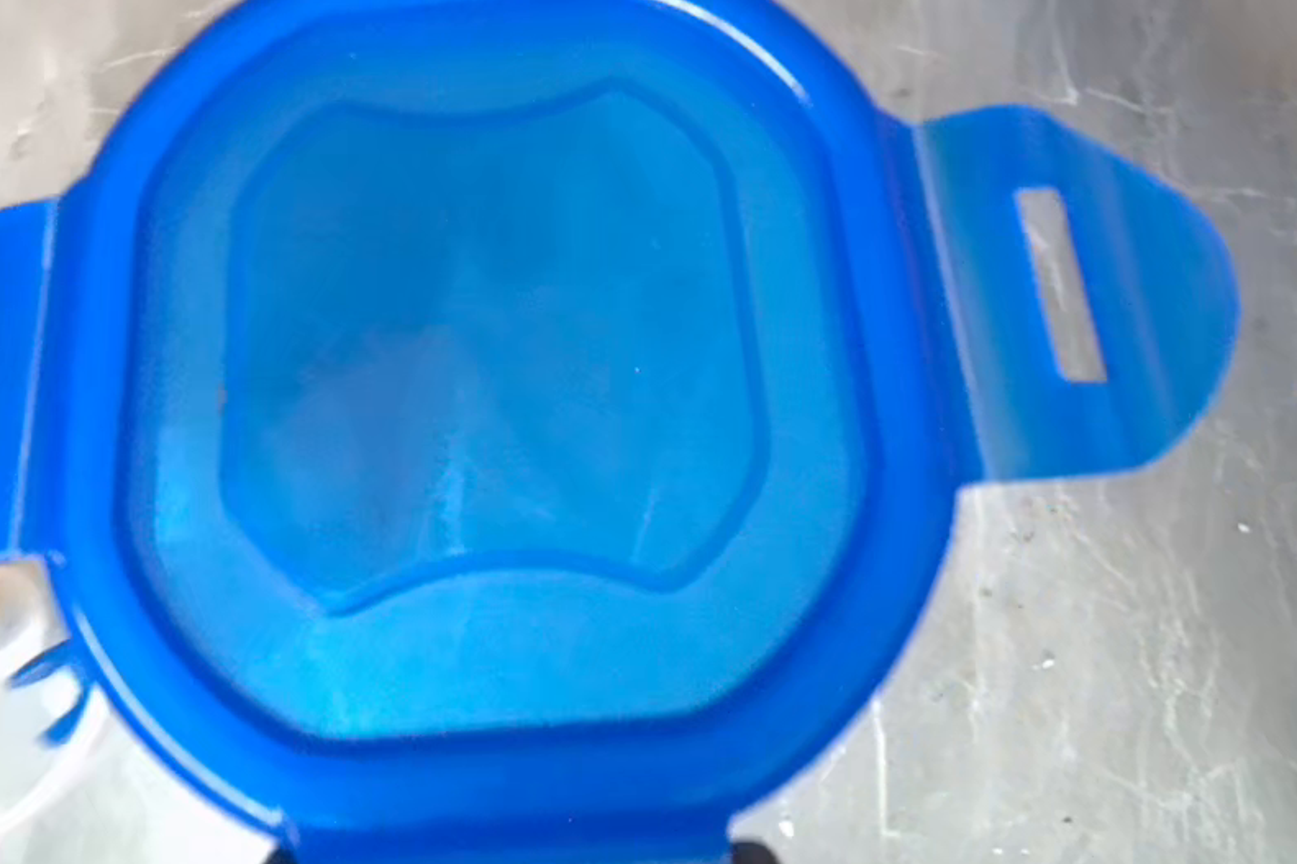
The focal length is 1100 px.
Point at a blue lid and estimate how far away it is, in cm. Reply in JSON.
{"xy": [496, 369], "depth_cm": 9.6}
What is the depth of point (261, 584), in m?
0.09
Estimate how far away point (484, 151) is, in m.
0.10
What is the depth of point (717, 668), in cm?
8.6
